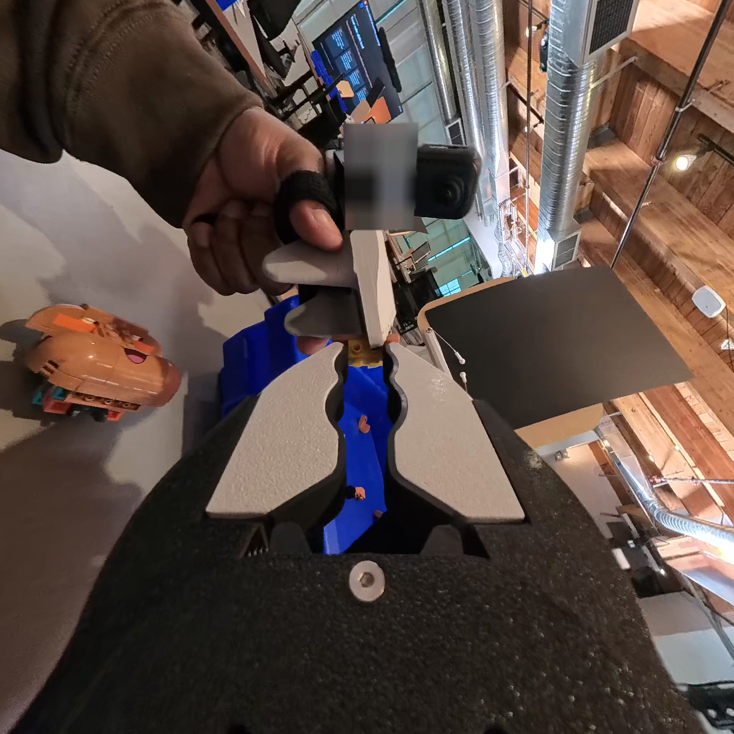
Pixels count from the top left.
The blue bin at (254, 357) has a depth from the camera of 25.1 cm.
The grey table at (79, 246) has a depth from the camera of 22.1 cm.
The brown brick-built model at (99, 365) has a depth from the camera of 14.4 cm.
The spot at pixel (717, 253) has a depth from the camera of 269.1 cm.
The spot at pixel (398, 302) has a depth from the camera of 442.3 cm.
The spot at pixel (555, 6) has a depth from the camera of 218.8 cm.
